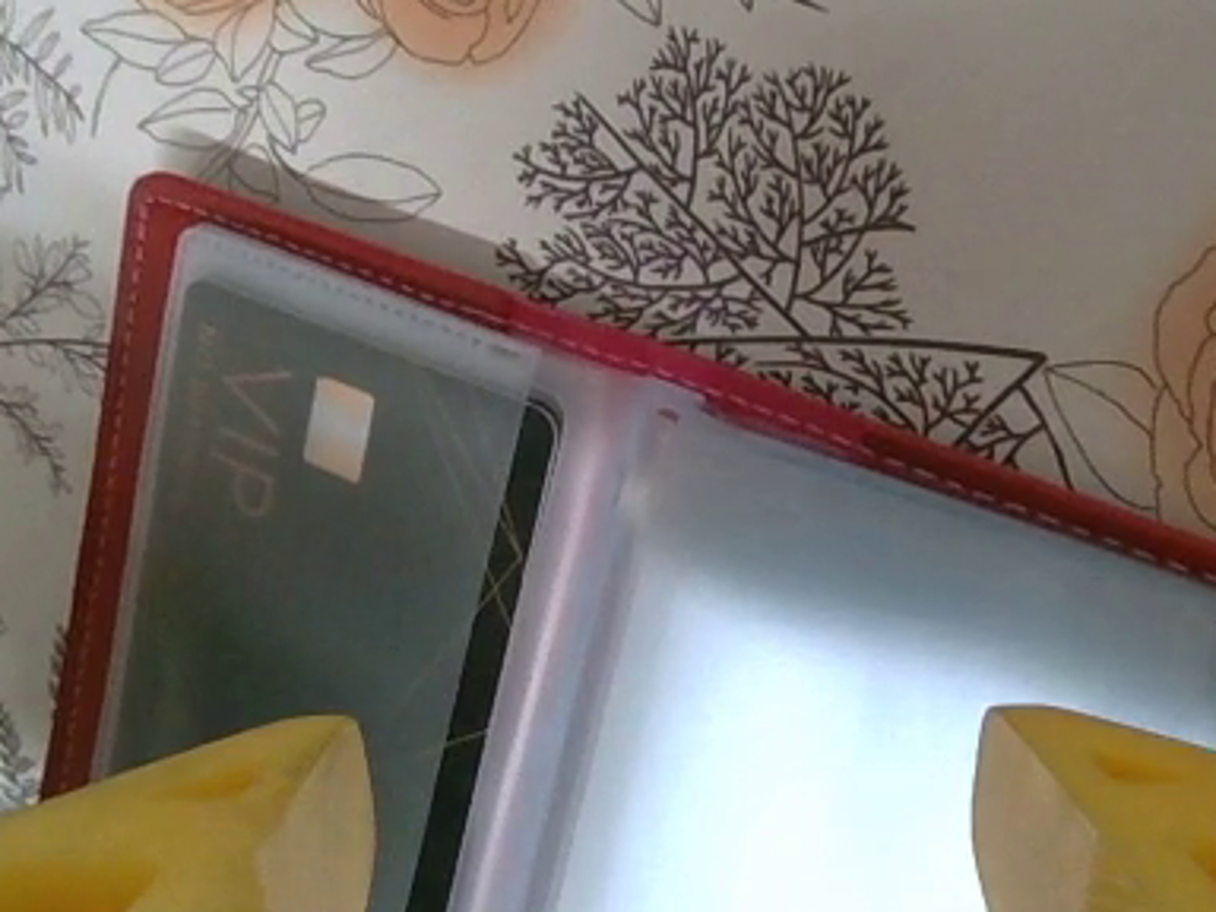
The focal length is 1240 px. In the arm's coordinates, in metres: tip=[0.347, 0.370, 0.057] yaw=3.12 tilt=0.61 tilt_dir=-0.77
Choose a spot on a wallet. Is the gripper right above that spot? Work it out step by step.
Wallet: pixel (666, 628)
Going straight down, the gripper lands at: (836, 628)
Offset right in the picture ≈ -0.020 m
Offset up in the picture ≈ -0.002 m
Picture right, in the arm's axes = (cos(yaw), sin(yaw)) = (cos(3.12), sin(3.12)) = (-1.000, 0.022)
Picture up, in the arm's axes = (-sin(yaw), cos(yaw)) = (-0.022, -1.000)
Move = offset right * picture right + offset up * picture up = -0.020 * (-1.000, 0.022) + (-0.002) * (-0.022, -1.000) = (0.020, 0.002) m
Goal = tip + move = (0.347, 0.370) + (0.020, 0.002) = (0.367, 0.372) m
Distance to move = sqrt(0.020^2 + 0.002^2) = 0.02010 m
Lined up (within 0.02 m)? 0.02010 >= 0.02, so no
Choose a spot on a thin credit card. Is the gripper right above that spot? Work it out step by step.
Thin credit card: pixel (343, 489)
Going straight down, the gripper lands at: (836, 628)
Offset right in the picture ≈ -0.056 m
Offset up in the picture ≈ 0.012 m
Picture right, in the arm's axes = (cos(yaw), sin(yaw)) = (cos(3.12), sin(3.12)) = (-1.000, 0.022)
Picture up, in the arm's axes = (-sin(yaw), cos(yaw)) = (-0.022, -1.000)
Move = offset right * picture right + offset up * picture up = -0.056 * (-1.000, 0.022) + 0.012 * (-0.022, -1.000) = (0.056, -0.013) m
Goal = tip + move = (0.347, 0.370) + (0.056, -0.013) = (0.403, 0.357) m
Distance to move = sqrt(0.056^2 + (-0.013)^2) = 0.057 m
Lined up (within 0.02 m)? 0.057 >= 0.02, so no
